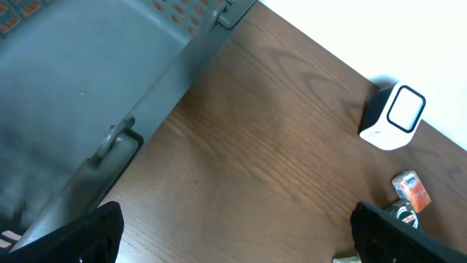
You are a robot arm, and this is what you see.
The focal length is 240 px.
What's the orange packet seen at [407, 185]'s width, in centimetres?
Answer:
It's about 5.5 cm across.
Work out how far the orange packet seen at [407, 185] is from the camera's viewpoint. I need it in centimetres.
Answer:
Estimated at 49.0 cm.
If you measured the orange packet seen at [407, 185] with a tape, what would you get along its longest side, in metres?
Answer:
I'd put the orange packet seen at [407, 185] at 0.080 m.
